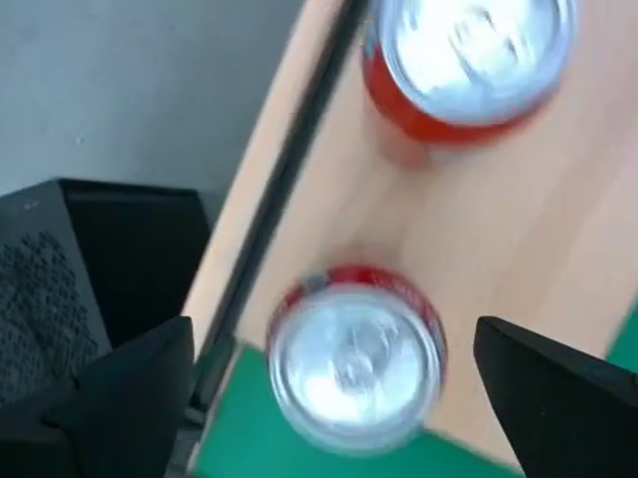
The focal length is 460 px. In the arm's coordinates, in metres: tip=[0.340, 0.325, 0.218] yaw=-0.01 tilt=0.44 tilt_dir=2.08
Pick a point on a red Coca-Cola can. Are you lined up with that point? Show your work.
Red Coca-Cola can: at (355, 339)
Going straight down, the gripper lands at: (351, 323)
Error right in the picture ~ 0.001 m
Error up in the picture ~ -0.005 m
Picture right, in the arm's axes = (cos(yaw), sin(yaw)) = (cos(-0.01), sin(-0.01)) = (1.000, -0.010)
Picture up, in the arm's axes = (-sin(yaw), cos(yaw)) = (0.010, 1.000)
Move = error right * picture right + error up * picture up = 0.001 * (1.000, -0.010) + (-0.005) * (0.010, 1.000) = (0.001, -0.005) m
Target = tip + move = (0.340, 0.325) + (0.001, -0.005) = (0.341, 0.320) m
Length of the move = sqrt(0.001**2 + (-0.005)**2) = 0.005 m
Lined up (within 0.02 m)? 0.005 < 0.02, so yes
